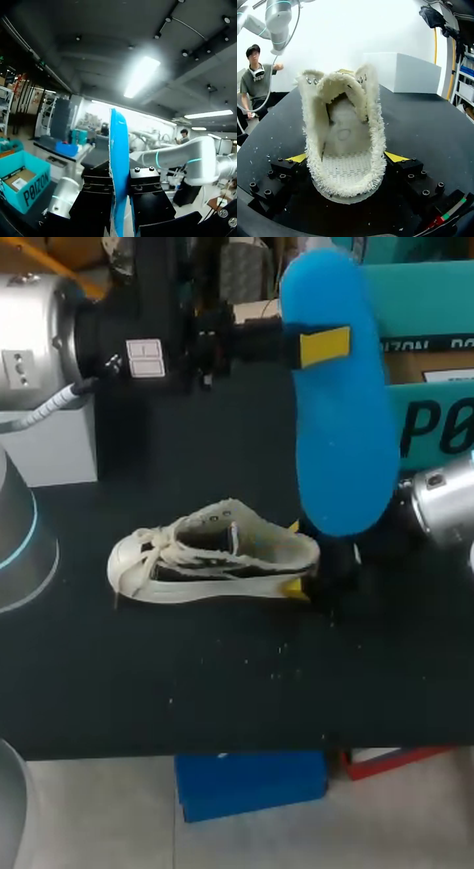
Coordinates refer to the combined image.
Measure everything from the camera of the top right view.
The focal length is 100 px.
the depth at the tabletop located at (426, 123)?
Approx. 19.1 centimeters
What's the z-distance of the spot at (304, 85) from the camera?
Approx. 10.2 centimeters
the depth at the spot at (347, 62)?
Approx. 137.0 centimeters
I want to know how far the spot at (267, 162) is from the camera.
Approx. 9.9 centimeters
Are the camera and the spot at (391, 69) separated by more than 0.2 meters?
Yes
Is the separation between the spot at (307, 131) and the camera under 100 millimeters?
Yes
